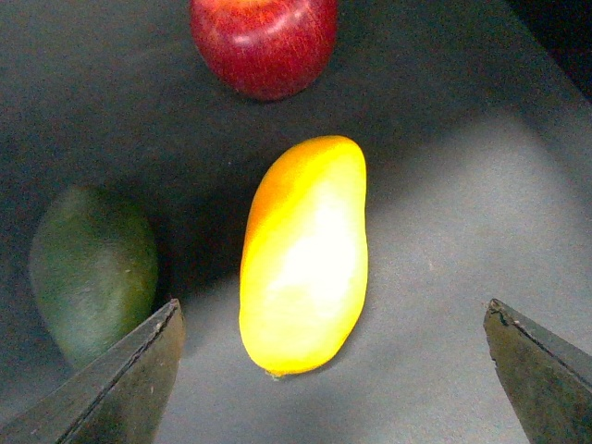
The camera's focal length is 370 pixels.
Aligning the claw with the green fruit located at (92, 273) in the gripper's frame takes 10.0 cm left and 3.1 cm down.
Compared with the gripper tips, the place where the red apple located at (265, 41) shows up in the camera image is higher.
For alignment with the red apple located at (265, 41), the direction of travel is left.
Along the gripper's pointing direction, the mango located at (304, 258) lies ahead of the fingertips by 5.3 cm.
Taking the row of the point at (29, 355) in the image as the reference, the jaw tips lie above it.
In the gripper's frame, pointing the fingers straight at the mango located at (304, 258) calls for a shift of 0.4 cm left and 2.0 cm down.
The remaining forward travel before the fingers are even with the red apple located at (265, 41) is 11.8 cm.
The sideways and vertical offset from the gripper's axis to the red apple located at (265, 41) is 2.3 cm left and 5.9 cm up.
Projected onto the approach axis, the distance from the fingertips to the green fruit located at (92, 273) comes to 5.6 cm.
